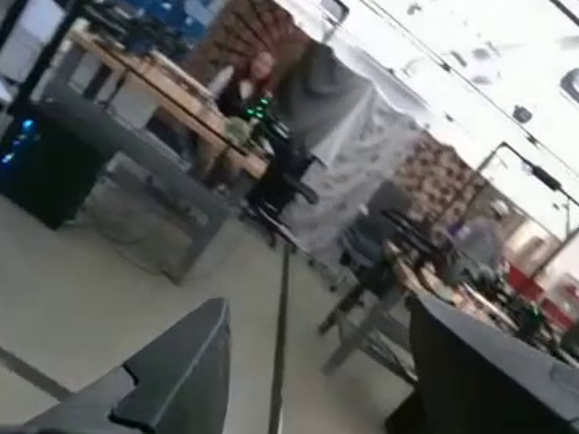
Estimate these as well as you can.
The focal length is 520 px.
- Is pixel (x=176, y=273) nearer than 1m to the camera or not? Answer yes or no.
- No.
- Which is nearest the camera out of pixel (x=510, y=5) and pixel (x=74, y=321)?
- Pixel (x=74, y=321) is the nearer one.
- Tell me the distance from the viewpoint to pixel (x=137, y=234). Measure in meters.
- Roughly 3.17m.
- Pixel (x=292, y=275) is how far from the camera, in meters?
- It's roughly 4.48m from the lens.
